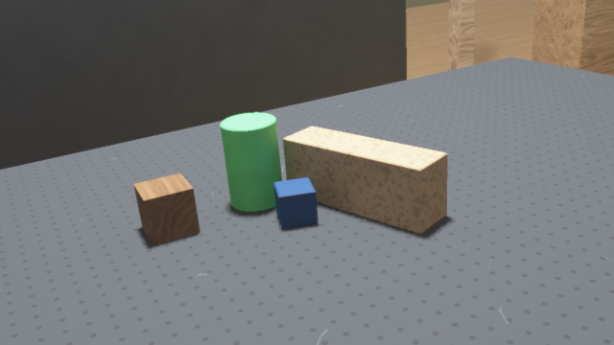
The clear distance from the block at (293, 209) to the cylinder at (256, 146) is 10 mm.
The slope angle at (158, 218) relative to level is 90°.
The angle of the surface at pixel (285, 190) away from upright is 89°.
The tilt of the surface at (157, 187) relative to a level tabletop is 0°.
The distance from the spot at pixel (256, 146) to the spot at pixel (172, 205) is 70 mm.
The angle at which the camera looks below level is 22°.
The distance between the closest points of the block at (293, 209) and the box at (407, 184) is 9 mm.
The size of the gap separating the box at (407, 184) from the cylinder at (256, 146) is 4 mm.
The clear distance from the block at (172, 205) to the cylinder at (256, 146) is 32 mm.
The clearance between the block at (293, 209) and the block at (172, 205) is 54 mm.
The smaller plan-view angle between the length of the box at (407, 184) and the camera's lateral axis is 42°.
